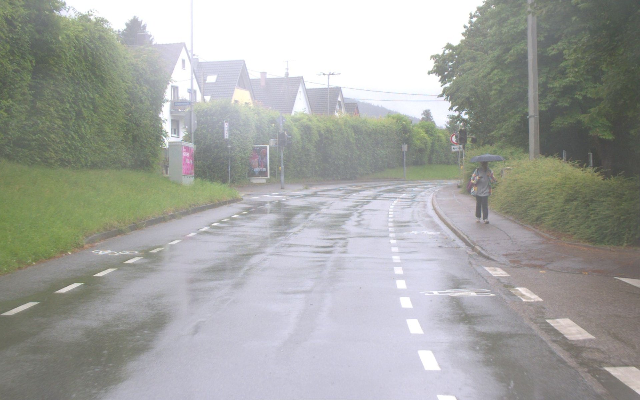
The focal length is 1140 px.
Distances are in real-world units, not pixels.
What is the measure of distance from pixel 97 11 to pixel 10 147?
26.7ft

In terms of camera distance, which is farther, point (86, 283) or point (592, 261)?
point (592, 261)

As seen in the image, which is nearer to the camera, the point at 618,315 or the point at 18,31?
the point at 618,315

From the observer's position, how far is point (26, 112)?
27.9 metres

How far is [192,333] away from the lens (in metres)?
10.5

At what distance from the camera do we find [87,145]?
32848 millimetres

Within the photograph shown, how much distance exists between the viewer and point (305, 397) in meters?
7.84

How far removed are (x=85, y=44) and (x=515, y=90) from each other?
2506 centimetres

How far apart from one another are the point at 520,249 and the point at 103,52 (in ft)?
57.3

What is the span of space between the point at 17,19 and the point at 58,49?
272 centimetres

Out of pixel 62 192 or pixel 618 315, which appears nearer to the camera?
pixel 618 315

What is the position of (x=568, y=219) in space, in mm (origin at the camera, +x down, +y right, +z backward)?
(460, 4972, -22625)

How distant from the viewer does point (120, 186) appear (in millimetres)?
30909

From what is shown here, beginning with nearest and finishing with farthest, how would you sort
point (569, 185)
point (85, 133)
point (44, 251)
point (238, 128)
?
point (44, 251), point (569, 185), point (85, 133), point (238, 128)

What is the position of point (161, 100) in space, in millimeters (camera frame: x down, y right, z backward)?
(-3591, -5944, -43388)

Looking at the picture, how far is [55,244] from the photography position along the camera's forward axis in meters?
18.9

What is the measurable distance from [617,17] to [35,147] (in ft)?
54.6

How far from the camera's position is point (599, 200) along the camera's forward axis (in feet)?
68.6

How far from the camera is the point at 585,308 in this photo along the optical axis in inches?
501

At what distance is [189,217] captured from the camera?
30.8 meters

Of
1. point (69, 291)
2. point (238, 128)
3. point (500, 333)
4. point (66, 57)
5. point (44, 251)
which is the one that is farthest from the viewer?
point (238, 128)

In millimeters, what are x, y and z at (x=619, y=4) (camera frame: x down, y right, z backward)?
(-2831, 4495, -17001)

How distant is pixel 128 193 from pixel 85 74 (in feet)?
13.2
